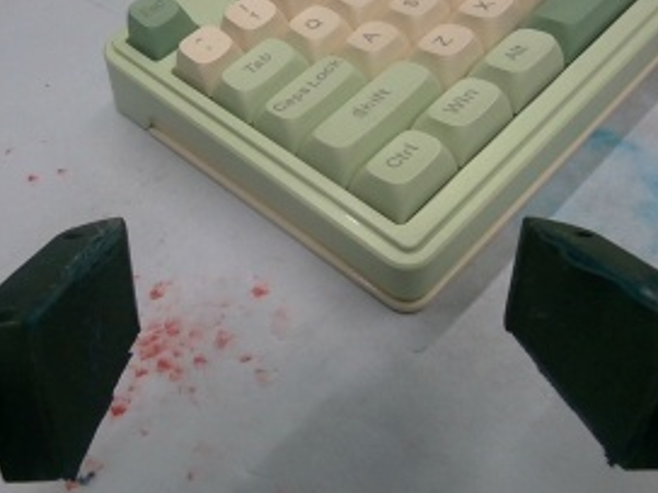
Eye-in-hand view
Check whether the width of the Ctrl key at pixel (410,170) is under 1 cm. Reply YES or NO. NO
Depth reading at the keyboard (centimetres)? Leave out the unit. 13.7
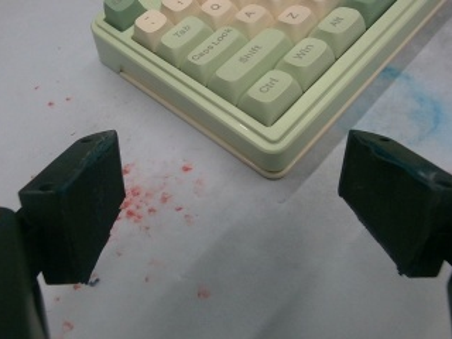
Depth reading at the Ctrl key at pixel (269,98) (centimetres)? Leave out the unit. 12.2
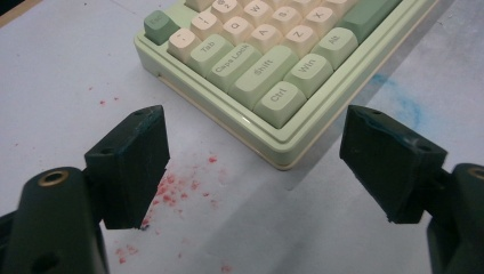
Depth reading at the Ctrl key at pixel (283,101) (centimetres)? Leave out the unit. 12.1
